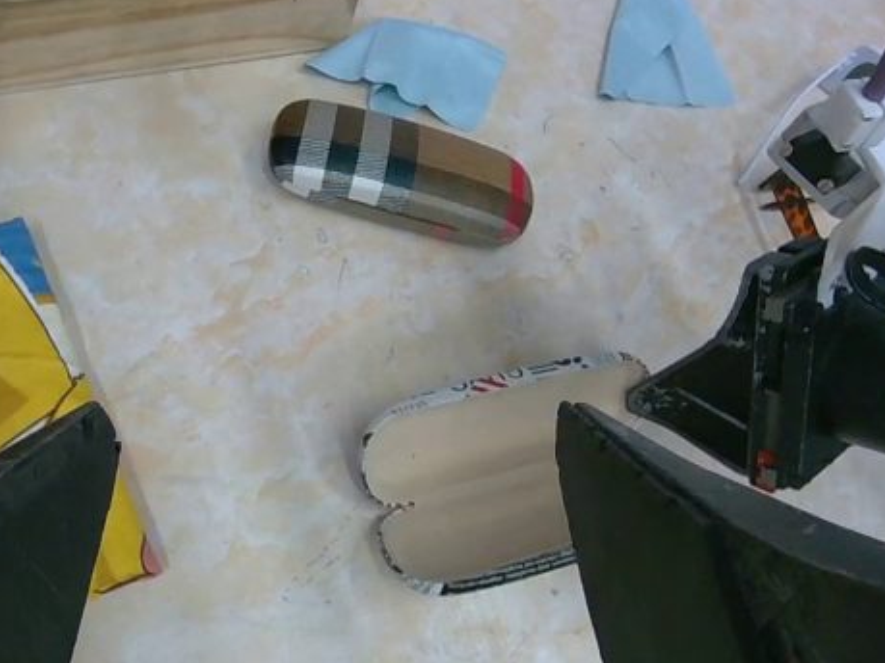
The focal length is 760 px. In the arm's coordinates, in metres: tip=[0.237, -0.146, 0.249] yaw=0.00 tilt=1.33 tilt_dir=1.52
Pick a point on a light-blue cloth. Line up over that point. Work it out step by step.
Light-blue cloth: pixel (430, 66)
Going straight down, the gripper lands at: (241, 581)
Gap right in the picture ≈ 0.104 m
Gap up in the picture ≈ 0.324 m
Picture right, in the arm's axes = (cos(yaw), sin(yaw)) = (cos(0.00), sin(0.00)) = (1.000, 0.000)
Picture up, in the arm's axes = (-sin(yaw), cos(yaw)) = (0.000, 1.000)
Move = gap right * picture right + gap up * picture up = 0.104 * (1.000, 0.000) + 0.324 * (0.000, 1.000) = (0.104, 0.324) m
New position = tip + move = (0.237, -0.146) + (0.104, 0.324) = (0.341, 0.178) m
Distance to move = sqrt(0.104^2 + 0.324^2) = 0.340 m
Lined up to begin with (within 0.02 m)? 0.340 >= 0.02, so no
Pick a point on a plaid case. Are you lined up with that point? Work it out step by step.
Plaid case: pixel (423, 180)
Going straight down, the gripper lands at: (241, 581)
Gap right in the picture ≈ 0.085 m
Gap up in the picture ≈ 0.211 m
Picture right, in the arm's axes = (cos(yaw), sin(yaw)) = (cos(0.00), sin(0.00)) = (1.000, 0.000)
Picture up, in the arm's axes = (-sin(yaw), cos(yaw)) = (0.000, 1.000)
Move = gap right * picture right + gap up * picture up = 0.085 * (1.000, 0.000) + 0.211 * (0.000, 1.000) = (0.085, 0.211) m
New position = tip + move = (0.237, -0.146) + (0.085, 0.211) = (0.322, 0.065) m
Distance to move = sqrt(0.085^2 + 0.211^2) = 0.227 m
Lined up (within 0.02 m)? 0.227 >= 0.02, so no
